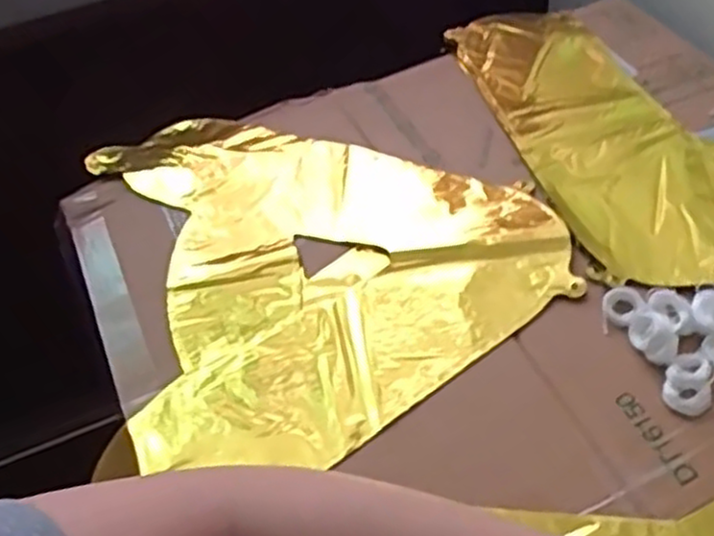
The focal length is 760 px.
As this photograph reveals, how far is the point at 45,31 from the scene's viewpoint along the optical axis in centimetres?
95.7

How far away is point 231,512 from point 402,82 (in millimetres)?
481

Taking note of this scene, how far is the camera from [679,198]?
56.0 centimetres

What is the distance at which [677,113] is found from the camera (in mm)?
642

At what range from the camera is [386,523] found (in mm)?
330

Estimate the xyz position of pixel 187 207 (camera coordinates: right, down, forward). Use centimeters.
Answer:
(-13.8, -4.9, 62.5)

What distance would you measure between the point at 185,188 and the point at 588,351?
34.4 cm

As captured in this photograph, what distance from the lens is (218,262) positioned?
0.58 meters

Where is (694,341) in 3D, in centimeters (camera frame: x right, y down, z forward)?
(21.7, 4.7, 48.4)

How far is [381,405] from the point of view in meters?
0.48

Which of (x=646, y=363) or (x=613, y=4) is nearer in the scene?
(x=646, y=363)

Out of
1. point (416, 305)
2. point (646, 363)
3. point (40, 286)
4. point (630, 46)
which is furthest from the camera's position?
point (630, 46)

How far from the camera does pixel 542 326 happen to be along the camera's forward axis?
0.51m

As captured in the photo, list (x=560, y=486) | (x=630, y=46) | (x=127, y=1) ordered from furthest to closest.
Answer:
(x=127, y=1)
(x=630, y=46)
(x=560, y=486)

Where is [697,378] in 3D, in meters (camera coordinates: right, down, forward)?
(0.207, 0.067, 0.458)

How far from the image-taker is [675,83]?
67.3 centimetres

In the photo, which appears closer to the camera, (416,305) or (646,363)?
(646,363)

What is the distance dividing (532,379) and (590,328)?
57 mm

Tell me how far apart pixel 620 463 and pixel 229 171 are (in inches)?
15.14

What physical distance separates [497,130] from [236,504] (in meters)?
0.42

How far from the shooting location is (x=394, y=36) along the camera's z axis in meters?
1.11

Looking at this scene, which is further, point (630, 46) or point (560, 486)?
point (630, 46)

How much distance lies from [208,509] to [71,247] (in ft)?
1.27
